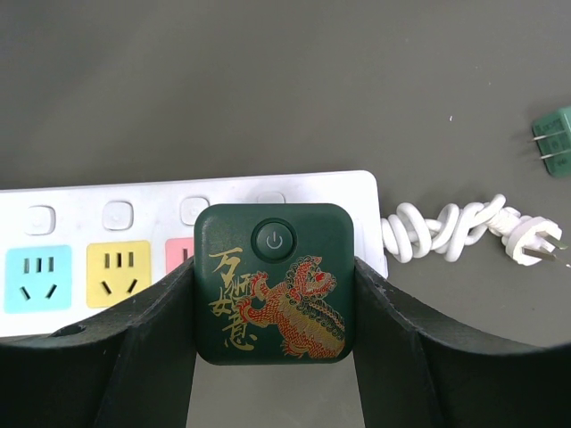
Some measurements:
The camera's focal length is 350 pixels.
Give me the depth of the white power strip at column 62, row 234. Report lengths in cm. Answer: 17.8 cm, roughly.
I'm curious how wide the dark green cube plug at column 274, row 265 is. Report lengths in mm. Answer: My estimate is 54 mm.
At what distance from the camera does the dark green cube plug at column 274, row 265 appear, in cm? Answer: That's 12.0 cm.
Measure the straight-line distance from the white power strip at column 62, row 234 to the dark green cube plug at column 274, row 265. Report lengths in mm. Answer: Roughly 126 mm in a straight line.
